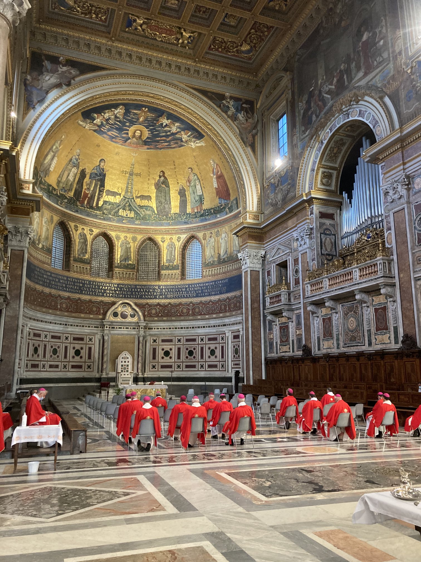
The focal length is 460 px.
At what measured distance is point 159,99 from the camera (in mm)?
28656

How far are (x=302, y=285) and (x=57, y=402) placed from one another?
45.6 ft

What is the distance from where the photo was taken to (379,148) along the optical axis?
18.1m

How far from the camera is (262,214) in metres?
28.5

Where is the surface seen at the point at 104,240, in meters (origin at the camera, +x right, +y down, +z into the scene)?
(-7.67, -2.91, 33.16)

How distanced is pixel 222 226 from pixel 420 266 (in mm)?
17320

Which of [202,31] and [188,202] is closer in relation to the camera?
[202,31]

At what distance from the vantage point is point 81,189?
31.5 metres

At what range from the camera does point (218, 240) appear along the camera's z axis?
32.0 meters

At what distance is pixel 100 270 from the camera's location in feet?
107

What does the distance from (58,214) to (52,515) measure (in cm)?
2620

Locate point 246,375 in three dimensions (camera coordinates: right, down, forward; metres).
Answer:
(2.08, 5.51, 26.88)

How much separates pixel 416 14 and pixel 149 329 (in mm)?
23545

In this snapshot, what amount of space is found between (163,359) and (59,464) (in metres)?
22.3

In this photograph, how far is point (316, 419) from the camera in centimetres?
1406

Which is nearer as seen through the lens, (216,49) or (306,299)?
(306,299)

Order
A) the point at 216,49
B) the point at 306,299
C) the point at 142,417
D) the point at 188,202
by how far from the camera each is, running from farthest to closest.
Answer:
the point at 188,202 > the point at 216,49 > the point at 306,299 > the point at 142,417

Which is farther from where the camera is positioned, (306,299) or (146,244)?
(146,244)

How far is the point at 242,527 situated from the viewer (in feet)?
18.7

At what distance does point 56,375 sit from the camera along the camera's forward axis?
28547 mm

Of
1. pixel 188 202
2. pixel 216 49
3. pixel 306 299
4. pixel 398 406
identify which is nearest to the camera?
pixel 398 406

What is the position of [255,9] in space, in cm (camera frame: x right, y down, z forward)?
(239, -1442, 2436)

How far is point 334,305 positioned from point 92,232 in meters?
18.6
